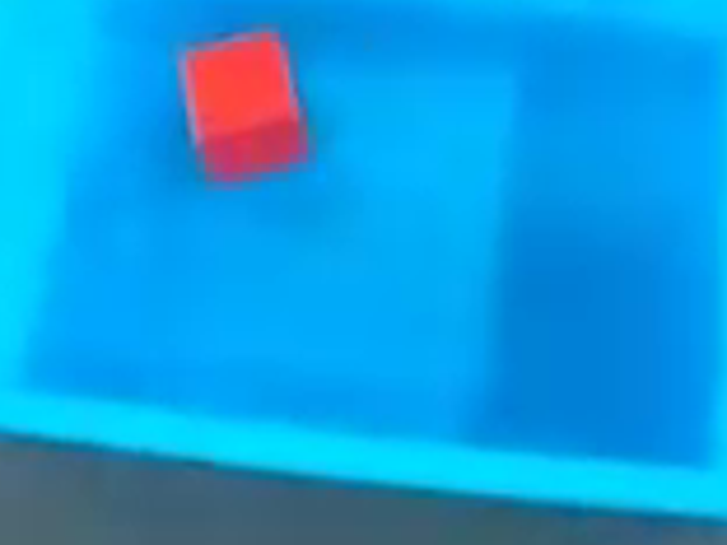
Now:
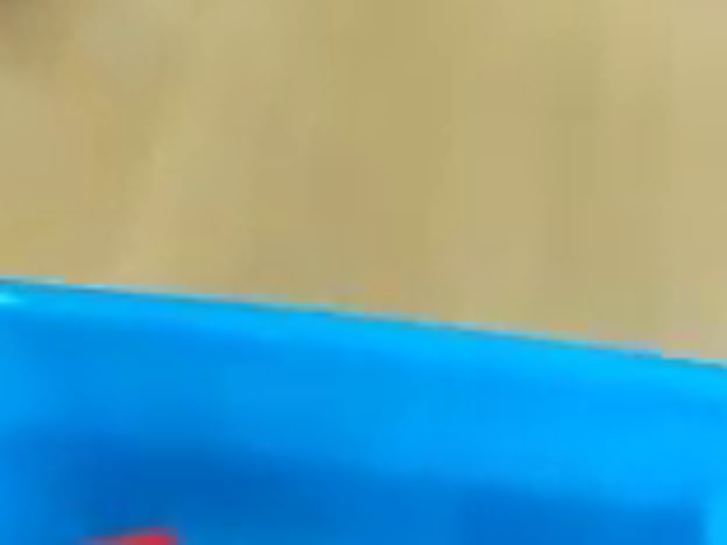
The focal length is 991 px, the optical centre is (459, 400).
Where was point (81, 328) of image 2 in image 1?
out of view
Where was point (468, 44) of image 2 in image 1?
out of view
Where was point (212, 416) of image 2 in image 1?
out of view
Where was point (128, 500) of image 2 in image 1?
[230, 37]
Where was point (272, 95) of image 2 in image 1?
out of view
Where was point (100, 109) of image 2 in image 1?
out of view
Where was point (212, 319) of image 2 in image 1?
out of view
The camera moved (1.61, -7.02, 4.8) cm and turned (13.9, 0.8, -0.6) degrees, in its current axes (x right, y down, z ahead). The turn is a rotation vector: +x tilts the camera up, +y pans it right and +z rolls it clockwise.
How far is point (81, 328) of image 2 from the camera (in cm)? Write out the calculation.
Match in image 1: out of view, so can't triangulate
Depth by eye ≈ 21.4 cm
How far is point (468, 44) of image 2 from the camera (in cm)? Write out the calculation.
Match in image 1: out of view, so can't triangulate
Depth by eye ≈ 130.9 cm
